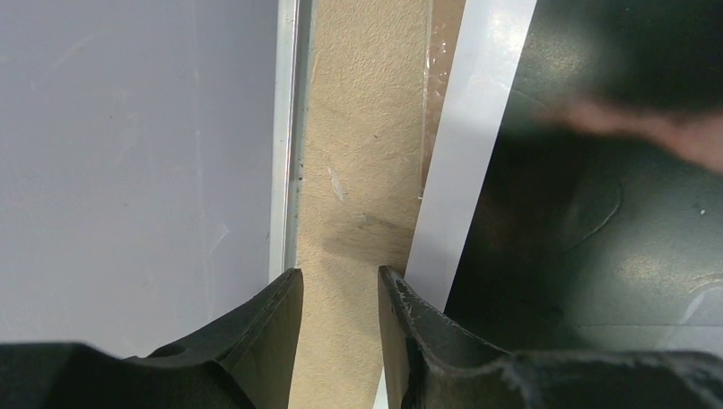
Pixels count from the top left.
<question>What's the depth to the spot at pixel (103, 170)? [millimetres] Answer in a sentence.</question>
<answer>The spot at pixel (103, 170) is at a depth of 141 mm.</answer>
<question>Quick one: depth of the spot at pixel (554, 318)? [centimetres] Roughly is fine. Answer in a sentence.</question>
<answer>From the viewpoint of this photo, the spot at pixel (554, 318) is 12 cm away.</answer>
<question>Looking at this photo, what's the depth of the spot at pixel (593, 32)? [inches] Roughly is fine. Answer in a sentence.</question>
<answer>Measured from the camera, the spot at pixel (593, 32) is 3 in away.</answer>
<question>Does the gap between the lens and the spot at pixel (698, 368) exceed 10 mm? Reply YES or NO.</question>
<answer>YES</answer>
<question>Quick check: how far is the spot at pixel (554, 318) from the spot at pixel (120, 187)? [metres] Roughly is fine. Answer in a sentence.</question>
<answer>The spot at pixel (120, 187) lies at a distance from the spot at pixel (554, 318) of about 0.16 m.</answer>
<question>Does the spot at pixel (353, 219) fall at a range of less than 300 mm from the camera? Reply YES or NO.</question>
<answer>YES</answer>
